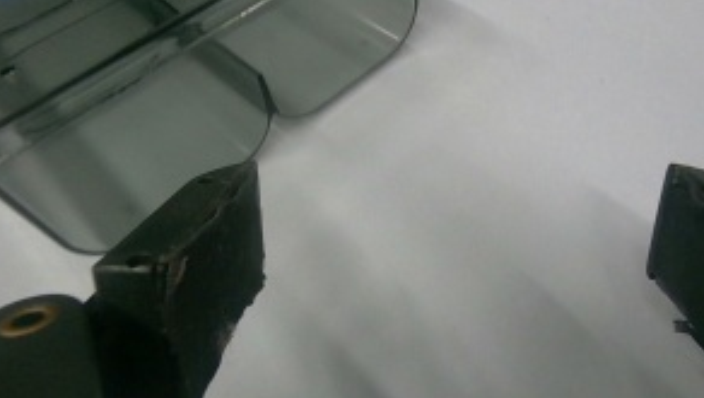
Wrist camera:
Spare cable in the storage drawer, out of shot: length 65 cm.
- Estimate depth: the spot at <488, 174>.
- 14.2 centimetres.
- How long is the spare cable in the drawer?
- It's 65 cm long, per the note.
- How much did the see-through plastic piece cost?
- Can't tell its price from a photo.
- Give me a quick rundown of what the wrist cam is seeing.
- Two dark gripper fingers are held apart over a plain white surface, one at the lower left and one at the right edge. A clear, smoky grey plastic container with rounded corners sits at the upper left, partly cut off by the frame. There's nothing between the fingers.
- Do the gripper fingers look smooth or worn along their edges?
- They look worn, with rough, chipped edges, most clearly on the left one.
